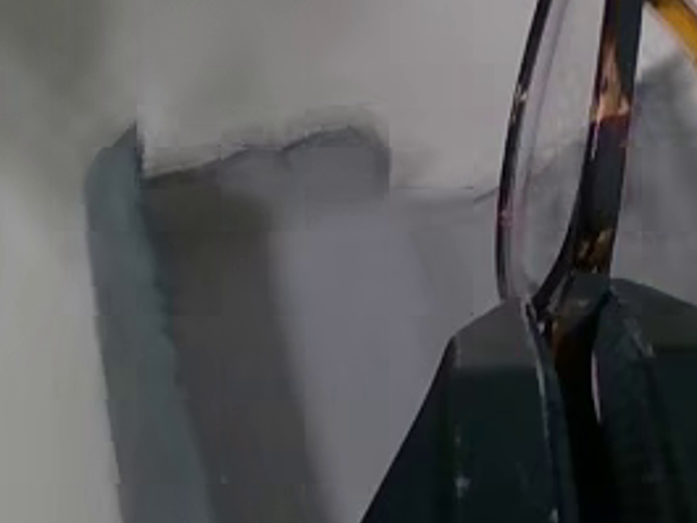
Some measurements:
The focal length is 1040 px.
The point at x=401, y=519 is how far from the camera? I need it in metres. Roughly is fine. 0.07 m
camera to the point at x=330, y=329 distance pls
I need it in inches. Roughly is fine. 8 in
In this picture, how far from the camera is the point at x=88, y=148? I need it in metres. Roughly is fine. 0.21 m
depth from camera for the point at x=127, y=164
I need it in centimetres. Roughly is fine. 21 cm
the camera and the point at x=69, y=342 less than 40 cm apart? yes
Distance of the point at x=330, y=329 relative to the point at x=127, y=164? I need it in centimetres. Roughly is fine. 5 cm
